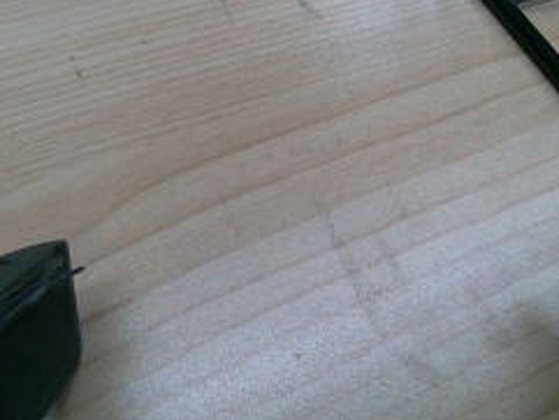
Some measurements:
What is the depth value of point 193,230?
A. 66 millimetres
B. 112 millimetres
B.
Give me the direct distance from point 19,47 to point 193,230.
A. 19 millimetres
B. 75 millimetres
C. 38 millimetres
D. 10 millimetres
B.
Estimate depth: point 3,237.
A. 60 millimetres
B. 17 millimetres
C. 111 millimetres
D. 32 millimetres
C.
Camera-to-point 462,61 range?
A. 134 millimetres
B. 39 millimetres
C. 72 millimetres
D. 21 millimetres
A.
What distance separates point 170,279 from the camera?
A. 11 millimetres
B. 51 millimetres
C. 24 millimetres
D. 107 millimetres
D.
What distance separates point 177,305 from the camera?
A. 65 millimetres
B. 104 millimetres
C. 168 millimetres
B.
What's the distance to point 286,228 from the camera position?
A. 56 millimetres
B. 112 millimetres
B.
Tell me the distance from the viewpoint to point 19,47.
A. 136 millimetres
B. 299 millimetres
A.
